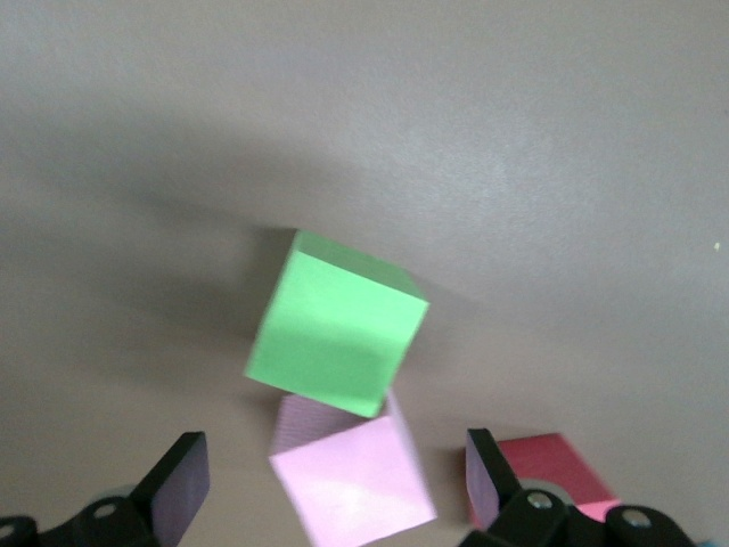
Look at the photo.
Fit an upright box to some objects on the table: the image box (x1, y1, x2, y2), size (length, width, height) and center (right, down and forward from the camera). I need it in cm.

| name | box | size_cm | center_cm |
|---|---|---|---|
| green cube | [246, 231, 428, 417] | [6.4, 6.2, 5.6] | [-1.4, 2.0, 21.5] |

